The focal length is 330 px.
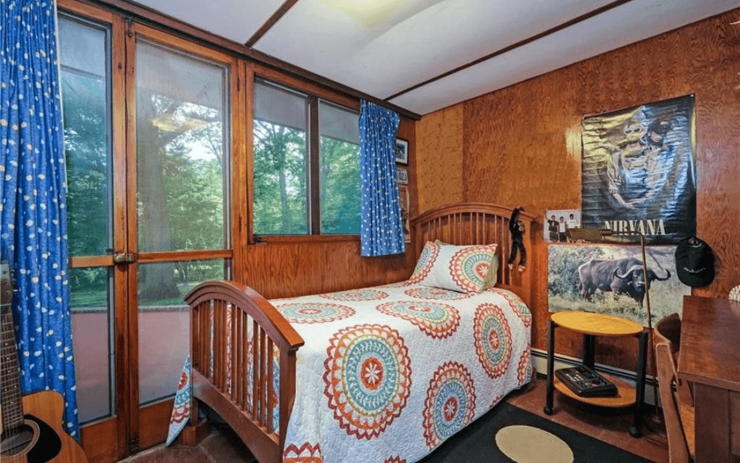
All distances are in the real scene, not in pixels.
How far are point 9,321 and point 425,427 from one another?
181 centimetres

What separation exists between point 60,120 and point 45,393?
1202mm

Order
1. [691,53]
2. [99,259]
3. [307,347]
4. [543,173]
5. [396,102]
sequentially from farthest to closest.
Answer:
[396,102], [543,173], [691,53], [99,259], [307,347]

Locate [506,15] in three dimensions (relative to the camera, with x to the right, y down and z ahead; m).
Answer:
(0.76, -1.21, 1.86)

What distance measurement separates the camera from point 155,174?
6.21ft

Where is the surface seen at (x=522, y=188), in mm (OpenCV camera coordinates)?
(1254, -352, 2736)

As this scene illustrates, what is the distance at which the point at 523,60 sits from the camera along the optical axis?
2377 millimetres

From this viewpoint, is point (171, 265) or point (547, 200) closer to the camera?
point (171, 265)

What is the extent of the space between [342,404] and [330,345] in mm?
231

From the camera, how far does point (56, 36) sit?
61.7 inches

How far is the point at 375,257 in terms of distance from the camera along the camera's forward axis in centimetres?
303

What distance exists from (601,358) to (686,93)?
179 cm

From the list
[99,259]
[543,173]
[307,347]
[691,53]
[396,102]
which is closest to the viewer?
[307,347]

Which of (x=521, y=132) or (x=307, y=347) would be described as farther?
(x=521, y=132)

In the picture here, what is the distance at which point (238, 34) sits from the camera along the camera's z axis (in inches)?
79.5

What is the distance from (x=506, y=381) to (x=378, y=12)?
7.84 feet

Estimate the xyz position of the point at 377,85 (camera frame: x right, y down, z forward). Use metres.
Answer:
(0.06, -1.20, 2.75)

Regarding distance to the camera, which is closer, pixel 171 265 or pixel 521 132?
pixel 171 265

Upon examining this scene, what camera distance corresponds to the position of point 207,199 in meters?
2.08

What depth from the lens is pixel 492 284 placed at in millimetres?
2621

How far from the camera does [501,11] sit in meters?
1.83

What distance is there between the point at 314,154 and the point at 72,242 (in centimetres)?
158

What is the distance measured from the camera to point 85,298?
5.53 feet
